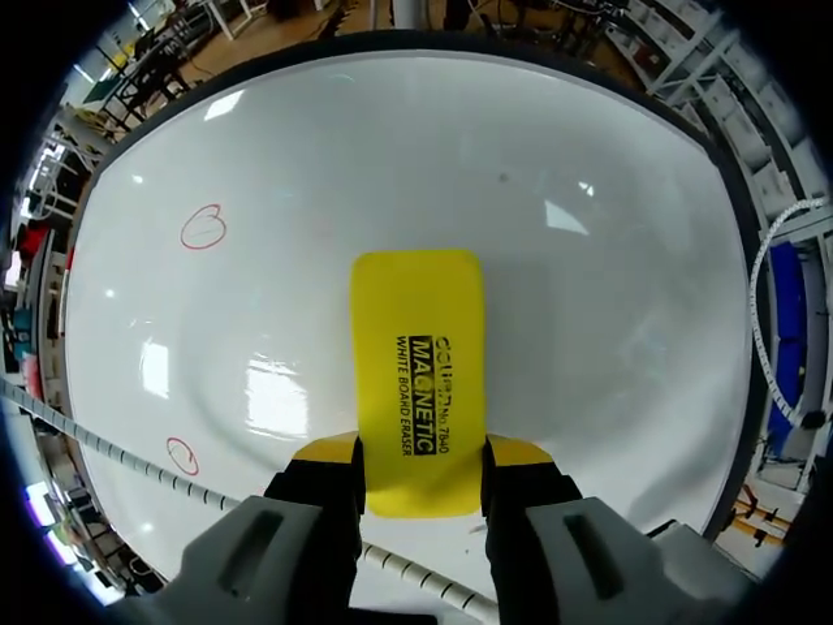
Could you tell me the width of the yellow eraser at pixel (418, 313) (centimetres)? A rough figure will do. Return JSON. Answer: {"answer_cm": 4}
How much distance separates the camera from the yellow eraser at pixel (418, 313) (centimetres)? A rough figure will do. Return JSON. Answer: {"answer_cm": 9}
